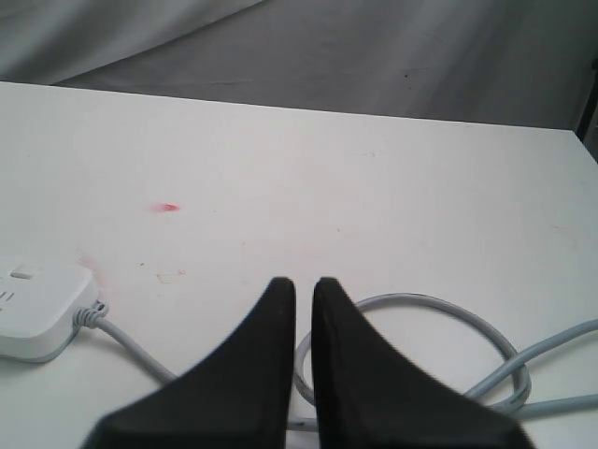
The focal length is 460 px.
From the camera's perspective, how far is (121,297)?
1.182 feet

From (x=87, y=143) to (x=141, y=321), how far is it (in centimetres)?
31.5

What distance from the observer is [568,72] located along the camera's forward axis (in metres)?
1.103

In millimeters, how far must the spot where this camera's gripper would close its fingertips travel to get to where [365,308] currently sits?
247

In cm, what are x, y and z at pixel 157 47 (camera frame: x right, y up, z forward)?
(-35.8, 40.3, 118.3)

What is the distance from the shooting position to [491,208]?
48.1 cm

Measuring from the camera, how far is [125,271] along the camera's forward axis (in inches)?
15.13

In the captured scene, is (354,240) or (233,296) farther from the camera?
(354,240)

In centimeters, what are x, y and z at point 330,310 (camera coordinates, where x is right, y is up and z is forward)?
(0.7, -2.2, 9.7)

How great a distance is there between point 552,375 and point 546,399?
2.2 cm

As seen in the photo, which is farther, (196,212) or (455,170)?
(455,170)

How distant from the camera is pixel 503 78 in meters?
1.129

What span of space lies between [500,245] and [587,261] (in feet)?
0.239

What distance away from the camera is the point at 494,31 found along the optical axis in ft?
3.542

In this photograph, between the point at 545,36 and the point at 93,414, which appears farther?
the point at 545,36

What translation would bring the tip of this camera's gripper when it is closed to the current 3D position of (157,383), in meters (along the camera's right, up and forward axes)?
(-0.092, -0.081, 0.178)

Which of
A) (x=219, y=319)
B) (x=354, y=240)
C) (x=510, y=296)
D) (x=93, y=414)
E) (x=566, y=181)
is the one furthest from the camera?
(x=566, y=181)

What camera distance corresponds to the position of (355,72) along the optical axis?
3.819 ft

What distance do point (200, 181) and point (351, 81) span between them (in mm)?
769

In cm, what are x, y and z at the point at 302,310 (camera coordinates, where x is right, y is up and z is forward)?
(0.3, -8.1, 35.6)

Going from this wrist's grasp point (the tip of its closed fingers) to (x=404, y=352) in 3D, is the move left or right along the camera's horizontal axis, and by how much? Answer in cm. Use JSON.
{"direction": "right", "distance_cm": 7.3}

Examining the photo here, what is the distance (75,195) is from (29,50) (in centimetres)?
92.0

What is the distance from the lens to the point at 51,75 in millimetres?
1244

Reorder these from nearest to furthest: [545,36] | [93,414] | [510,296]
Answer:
[93,414], [510,296], [545,36]

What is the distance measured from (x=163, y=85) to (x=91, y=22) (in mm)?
222

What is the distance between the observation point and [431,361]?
1.051 ft

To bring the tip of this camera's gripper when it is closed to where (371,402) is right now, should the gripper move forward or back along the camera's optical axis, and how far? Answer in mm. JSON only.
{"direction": "back", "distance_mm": 58}
